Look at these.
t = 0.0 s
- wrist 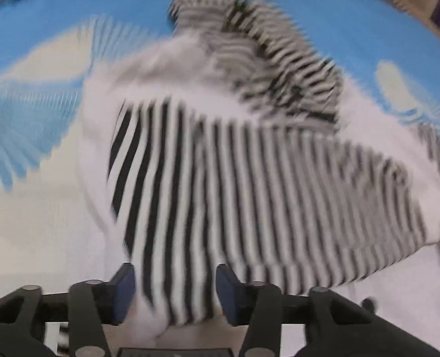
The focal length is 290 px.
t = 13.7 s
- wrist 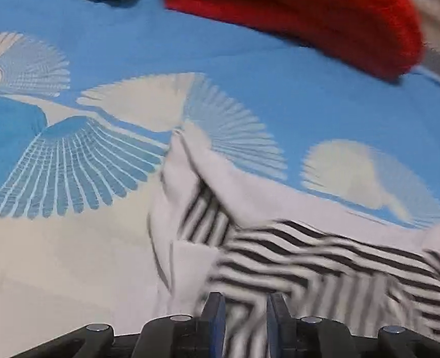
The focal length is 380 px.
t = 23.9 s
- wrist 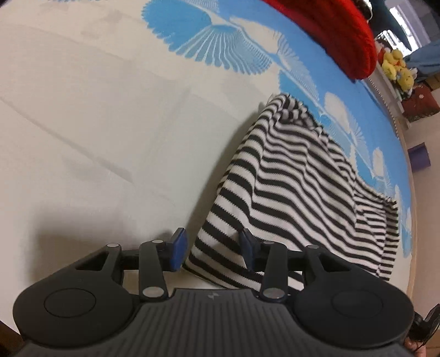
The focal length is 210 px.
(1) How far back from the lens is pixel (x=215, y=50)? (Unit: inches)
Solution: 10.9 inches
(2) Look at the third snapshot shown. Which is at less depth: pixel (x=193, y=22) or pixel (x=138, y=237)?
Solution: pixel (x=138, y=237)
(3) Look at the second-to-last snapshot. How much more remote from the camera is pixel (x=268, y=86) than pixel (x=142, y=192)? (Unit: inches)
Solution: 8.6 inches
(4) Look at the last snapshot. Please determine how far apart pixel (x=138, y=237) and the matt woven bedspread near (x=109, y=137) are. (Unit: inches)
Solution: 4.0 inches
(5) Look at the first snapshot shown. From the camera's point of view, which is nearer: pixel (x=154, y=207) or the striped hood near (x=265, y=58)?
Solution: pixel (x=154, y=207)
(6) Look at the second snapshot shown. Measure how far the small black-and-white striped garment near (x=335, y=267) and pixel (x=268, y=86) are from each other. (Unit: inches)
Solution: 13.9 inches
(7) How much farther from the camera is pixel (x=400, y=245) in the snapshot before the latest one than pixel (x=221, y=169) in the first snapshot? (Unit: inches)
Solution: 6.8 inches
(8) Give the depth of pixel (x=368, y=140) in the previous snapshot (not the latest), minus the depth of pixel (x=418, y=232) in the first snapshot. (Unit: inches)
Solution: 11.8 inches
